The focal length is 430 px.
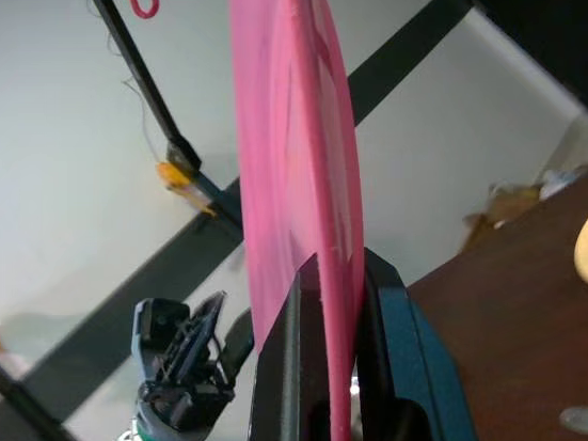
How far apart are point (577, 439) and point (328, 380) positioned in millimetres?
318

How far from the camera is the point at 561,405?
0.326 meters

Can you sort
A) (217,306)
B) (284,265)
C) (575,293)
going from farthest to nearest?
(575,293) → (217,306) → (284,265)

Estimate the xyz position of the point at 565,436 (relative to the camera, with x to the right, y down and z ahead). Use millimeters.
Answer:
(188, 150, 304)

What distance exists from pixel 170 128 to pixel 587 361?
1.161 m

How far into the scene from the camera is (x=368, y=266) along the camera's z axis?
0.278 ft

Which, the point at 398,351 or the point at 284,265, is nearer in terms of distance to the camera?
the point at 398,351

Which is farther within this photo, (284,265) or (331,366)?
(284,265)

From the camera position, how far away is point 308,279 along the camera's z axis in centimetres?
8.4

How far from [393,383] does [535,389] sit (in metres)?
0.364

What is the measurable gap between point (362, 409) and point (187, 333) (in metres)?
0.274

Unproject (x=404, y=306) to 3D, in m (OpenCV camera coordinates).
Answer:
(0.020, 0.015, 0.077)

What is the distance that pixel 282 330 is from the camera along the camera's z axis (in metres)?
0.073

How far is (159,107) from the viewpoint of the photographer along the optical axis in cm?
123.4

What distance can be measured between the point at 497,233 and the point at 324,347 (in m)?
0.668

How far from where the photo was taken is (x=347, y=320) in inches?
2.80

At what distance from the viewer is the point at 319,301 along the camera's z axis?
3.04 inches

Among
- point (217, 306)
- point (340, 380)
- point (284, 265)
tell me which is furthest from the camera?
point (217, 306)

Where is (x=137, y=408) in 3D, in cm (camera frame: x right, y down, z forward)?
(-12.4, 14.9, 34.5)

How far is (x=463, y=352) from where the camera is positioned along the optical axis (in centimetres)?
49.0

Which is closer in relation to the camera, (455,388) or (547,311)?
(455,388)

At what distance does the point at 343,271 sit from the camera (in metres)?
0.070
